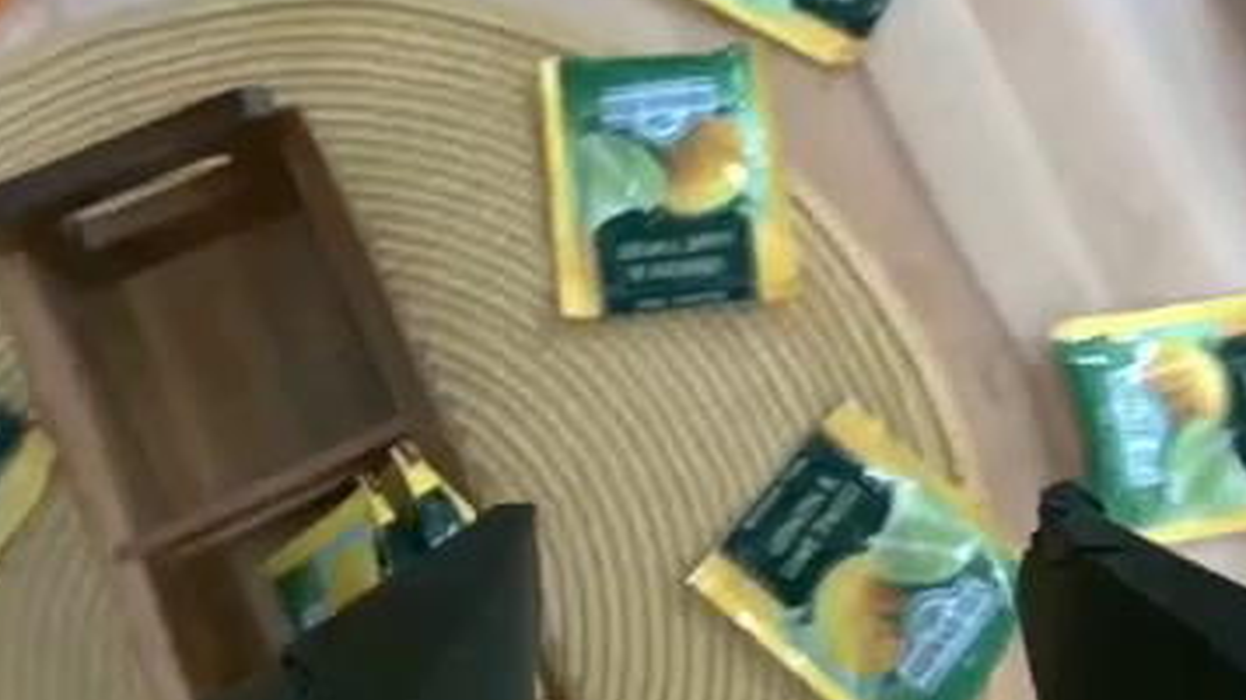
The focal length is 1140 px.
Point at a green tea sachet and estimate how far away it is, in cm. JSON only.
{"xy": [1202, 407], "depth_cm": 31.7}
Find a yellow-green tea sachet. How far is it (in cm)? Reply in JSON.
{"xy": [673, 225], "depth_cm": 31.4}
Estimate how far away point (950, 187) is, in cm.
32.9
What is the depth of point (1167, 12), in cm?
34.7
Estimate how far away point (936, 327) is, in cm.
32.0
